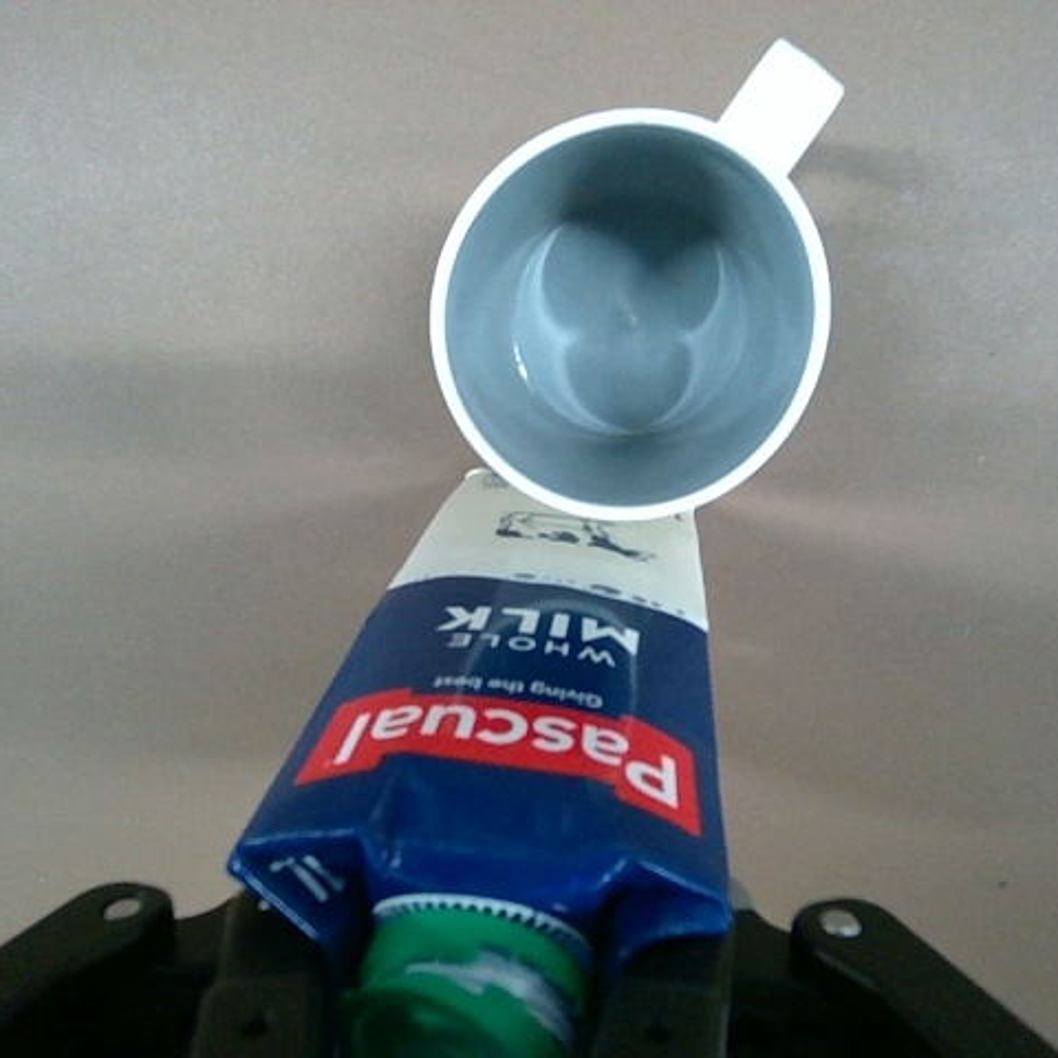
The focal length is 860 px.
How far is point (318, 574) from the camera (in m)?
0.295
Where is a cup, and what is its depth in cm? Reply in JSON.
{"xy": [633, 292], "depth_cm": 26.3}
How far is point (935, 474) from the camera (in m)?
0.270
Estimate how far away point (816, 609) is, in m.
0.284
